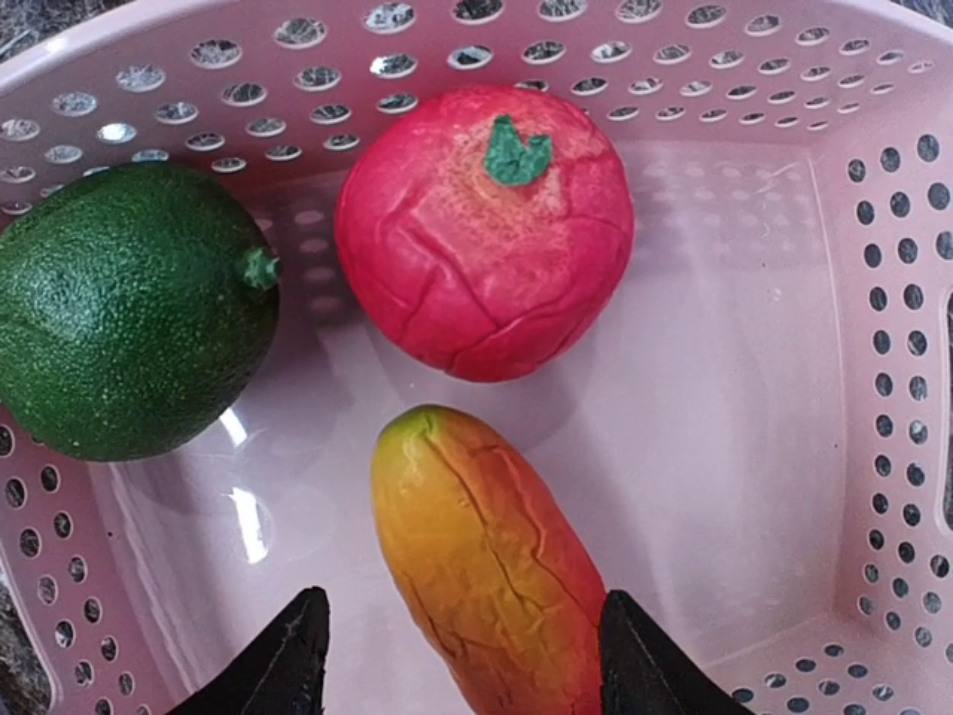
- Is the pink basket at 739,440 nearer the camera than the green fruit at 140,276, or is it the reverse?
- the green fruit
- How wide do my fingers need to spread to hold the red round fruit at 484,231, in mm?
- roughly 55 mm
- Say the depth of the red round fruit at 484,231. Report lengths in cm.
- roughly 7.9 cm
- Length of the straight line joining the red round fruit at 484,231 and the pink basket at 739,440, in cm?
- roughly 12.2 cm
